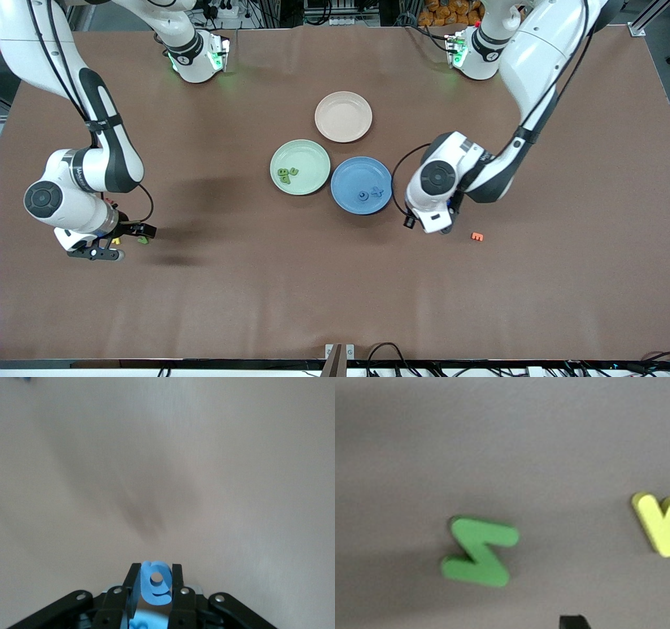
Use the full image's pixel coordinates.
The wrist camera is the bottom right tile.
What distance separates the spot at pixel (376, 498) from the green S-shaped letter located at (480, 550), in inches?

2.1 in.

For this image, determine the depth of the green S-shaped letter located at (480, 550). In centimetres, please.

23.9 cm.

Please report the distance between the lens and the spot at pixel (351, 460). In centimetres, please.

22.4 cm.

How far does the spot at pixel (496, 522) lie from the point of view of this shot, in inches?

9.6 in.

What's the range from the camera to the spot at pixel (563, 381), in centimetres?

23.3 cm.

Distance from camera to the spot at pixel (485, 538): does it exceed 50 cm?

No.

